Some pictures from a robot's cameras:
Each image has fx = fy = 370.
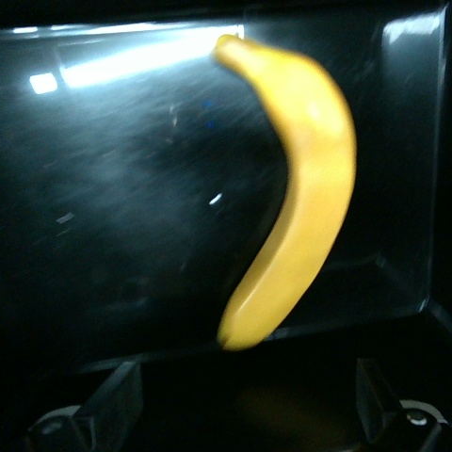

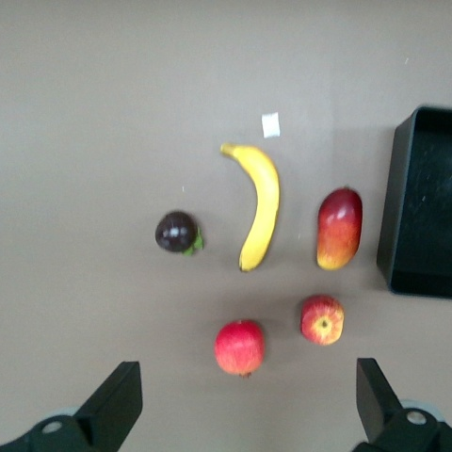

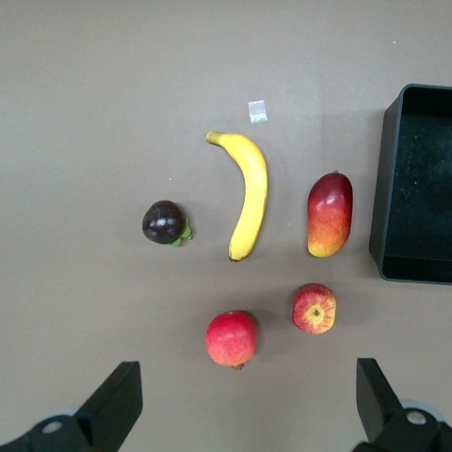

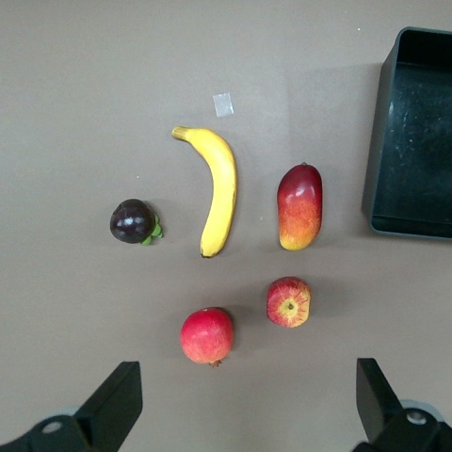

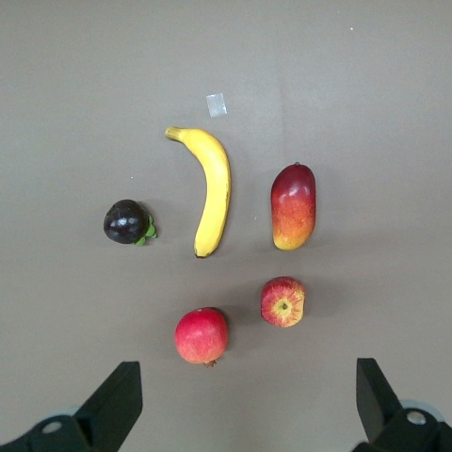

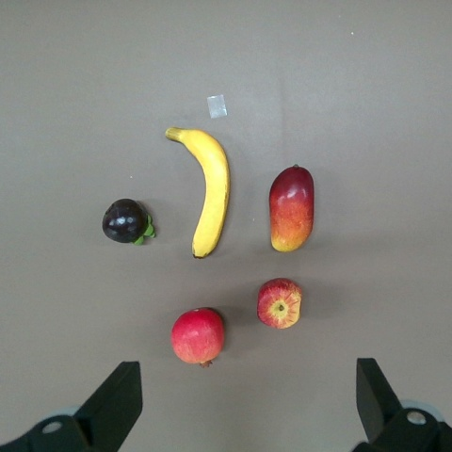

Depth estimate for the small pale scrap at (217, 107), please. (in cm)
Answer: 52.1 cm.
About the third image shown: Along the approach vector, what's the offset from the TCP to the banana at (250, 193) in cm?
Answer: 35.7 cm.
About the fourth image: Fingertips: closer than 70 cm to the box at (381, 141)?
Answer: Yes.
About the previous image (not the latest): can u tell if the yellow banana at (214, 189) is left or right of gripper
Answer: Left.
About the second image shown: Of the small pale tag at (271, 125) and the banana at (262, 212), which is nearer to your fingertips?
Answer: The banana.
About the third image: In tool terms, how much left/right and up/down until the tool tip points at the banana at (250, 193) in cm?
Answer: Left 2.4 cm, then up 8.3 cm.
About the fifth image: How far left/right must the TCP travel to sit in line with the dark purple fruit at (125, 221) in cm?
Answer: Left 18.9 cm.
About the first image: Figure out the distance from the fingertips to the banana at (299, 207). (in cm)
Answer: 9.3 cm.
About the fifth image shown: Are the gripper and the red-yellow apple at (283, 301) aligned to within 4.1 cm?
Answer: No.
